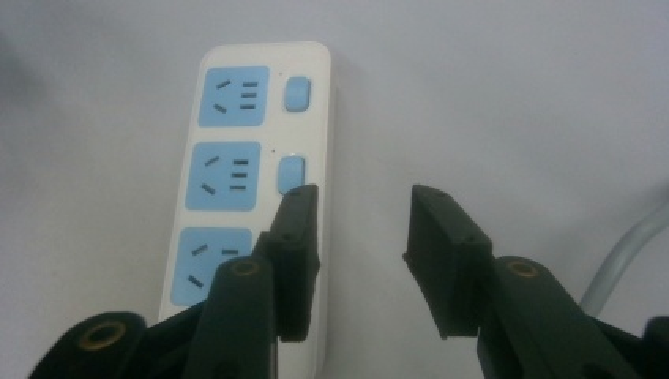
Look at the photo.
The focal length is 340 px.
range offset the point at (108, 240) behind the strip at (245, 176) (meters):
0.03
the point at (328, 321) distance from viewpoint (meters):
0.17
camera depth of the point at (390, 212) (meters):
0.18
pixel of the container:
not in the image
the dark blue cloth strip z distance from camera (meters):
not in the image
